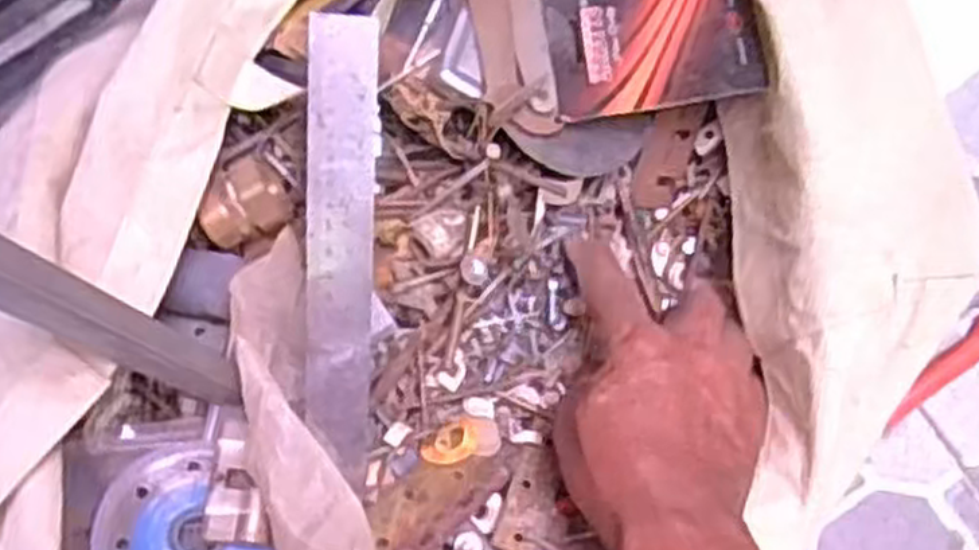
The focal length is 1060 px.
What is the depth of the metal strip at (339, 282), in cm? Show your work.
Endpoints: (355, 14), (345, 479)
Actual span ≈ 20.9 cm
Apparent span = sqrt((355 - 345)^2 + (479 - 14)^2) = 465 px
Depth = focal length * actual span / apparent span = 1060 * 20.9 / 465 = 47.6 cm
